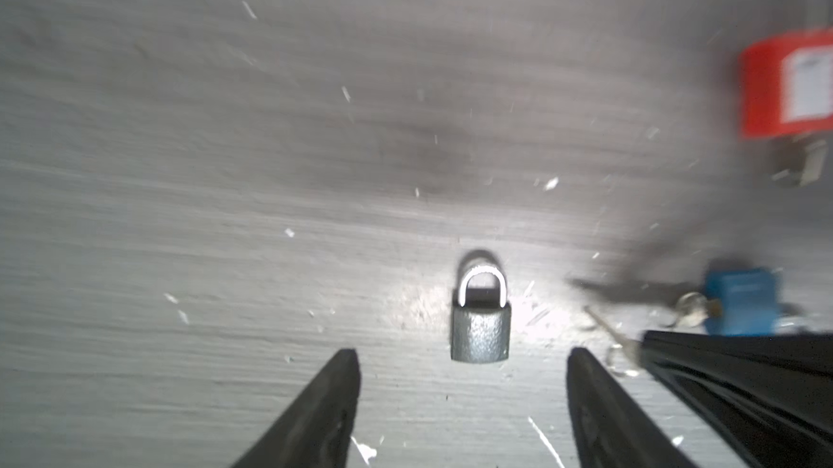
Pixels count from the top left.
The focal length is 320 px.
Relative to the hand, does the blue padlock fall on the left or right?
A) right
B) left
A
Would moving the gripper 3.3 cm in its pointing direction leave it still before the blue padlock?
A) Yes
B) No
A
